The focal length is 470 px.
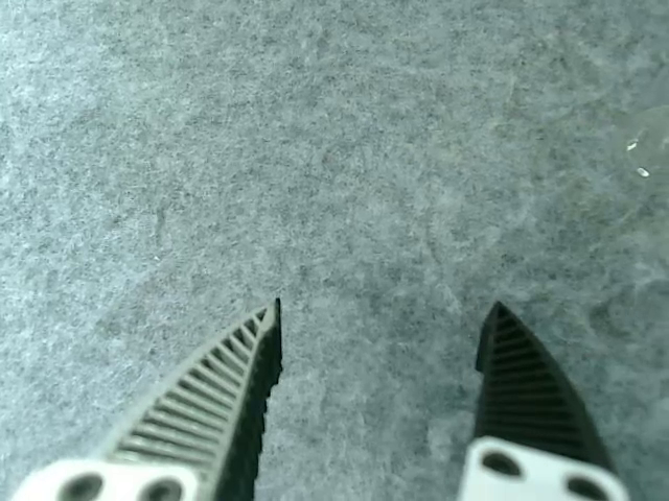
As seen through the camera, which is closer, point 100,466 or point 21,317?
point 100,466

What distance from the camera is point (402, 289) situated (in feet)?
0.593

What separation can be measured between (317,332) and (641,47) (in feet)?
0.550

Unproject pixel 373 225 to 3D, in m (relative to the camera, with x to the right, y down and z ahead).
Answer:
(0.016, -0.011, 0.188)

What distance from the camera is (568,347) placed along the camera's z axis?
16.7 centimetres

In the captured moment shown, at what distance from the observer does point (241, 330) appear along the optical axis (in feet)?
0.377

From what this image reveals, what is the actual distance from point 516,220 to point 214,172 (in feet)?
0.411

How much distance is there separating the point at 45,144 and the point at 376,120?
0.154m

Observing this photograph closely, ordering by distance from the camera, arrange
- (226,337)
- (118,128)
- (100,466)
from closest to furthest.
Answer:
(100,466), (226,337), (118,128)

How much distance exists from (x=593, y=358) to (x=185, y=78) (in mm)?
203

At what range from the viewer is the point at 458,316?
175 mm

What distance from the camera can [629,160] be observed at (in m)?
0.173

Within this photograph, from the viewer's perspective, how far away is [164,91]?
217mm

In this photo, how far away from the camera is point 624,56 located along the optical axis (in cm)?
18.2

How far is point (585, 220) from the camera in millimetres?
172

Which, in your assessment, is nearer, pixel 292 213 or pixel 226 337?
pixel 226 337

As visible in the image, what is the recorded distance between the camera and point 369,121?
0.197 m

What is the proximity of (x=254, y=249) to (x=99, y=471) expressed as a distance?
12.4cm

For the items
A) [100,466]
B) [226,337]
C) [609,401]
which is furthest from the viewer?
[609,401]

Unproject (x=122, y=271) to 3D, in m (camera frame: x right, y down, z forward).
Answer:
(-0.089, 0.007, 0.200)

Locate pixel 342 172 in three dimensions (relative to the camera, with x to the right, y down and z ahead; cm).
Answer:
(0.4, -3.4, 19.5)

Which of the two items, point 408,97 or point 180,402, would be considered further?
point 408,97
